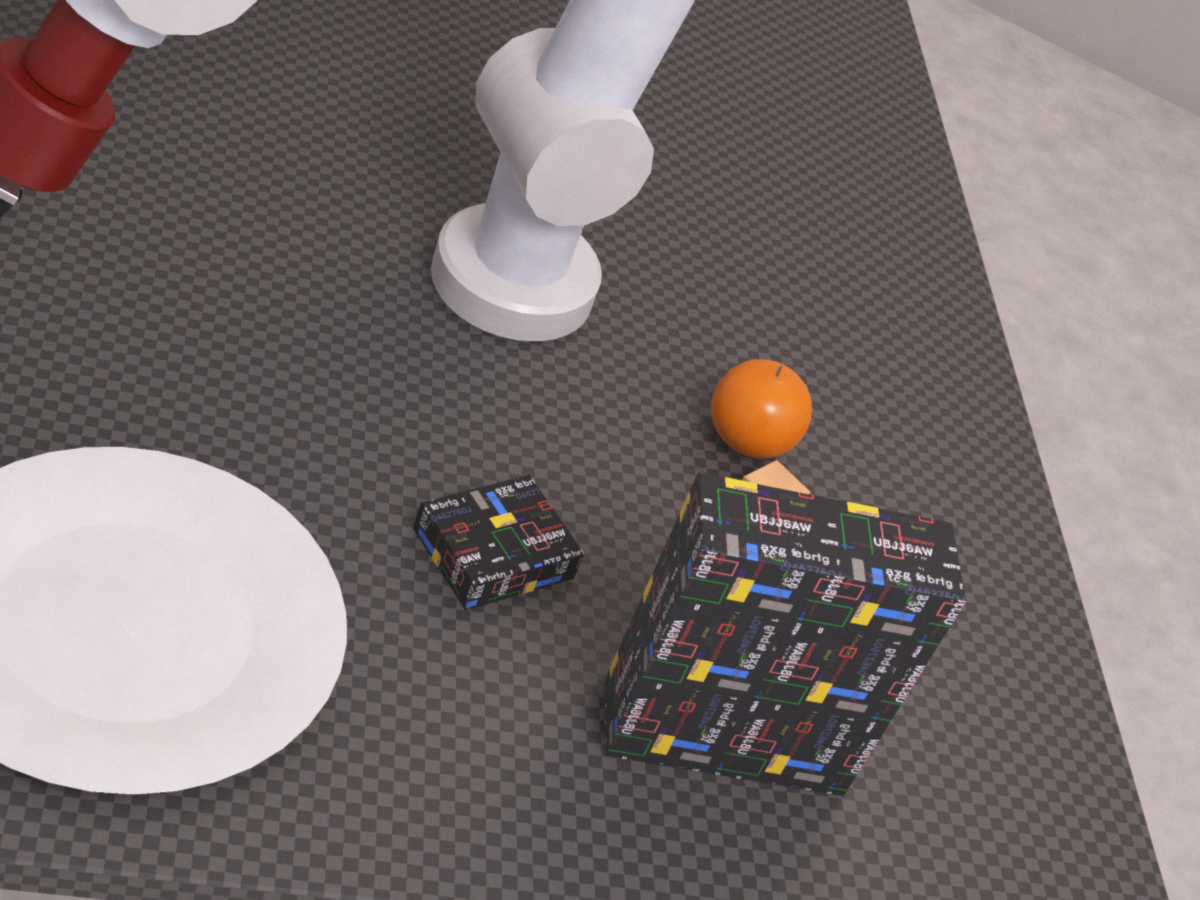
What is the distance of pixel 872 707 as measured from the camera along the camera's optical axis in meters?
1.165

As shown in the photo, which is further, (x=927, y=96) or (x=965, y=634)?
(x=927, y=96)

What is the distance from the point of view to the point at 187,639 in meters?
1.169

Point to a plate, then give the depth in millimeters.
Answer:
(155, 621), 1172 millimeters

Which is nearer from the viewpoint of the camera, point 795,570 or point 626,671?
point 795,570

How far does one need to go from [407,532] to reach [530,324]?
0.734ft

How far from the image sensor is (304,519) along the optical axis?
4.158 ft

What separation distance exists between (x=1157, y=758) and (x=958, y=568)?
1.532 metres

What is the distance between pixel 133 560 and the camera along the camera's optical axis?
3.936 feet

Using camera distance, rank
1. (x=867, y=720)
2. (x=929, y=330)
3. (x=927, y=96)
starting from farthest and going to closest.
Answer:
1. (x=927, y=96)
2. (x=929, y=330)
3. (x=867, y=720)

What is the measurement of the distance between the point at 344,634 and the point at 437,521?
4.31 inches

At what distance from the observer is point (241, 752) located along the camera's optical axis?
1.112 metres

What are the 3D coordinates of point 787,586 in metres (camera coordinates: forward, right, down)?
(1.088, 0.105, 0.077)

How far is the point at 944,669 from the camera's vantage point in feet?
4.372

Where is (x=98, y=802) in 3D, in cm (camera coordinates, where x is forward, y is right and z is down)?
(107.9, -28.0, 19.6)

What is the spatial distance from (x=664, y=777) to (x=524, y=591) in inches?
6.26

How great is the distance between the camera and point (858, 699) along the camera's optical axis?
1159 millimetres

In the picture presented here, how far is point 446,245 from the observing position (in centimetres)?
144.8
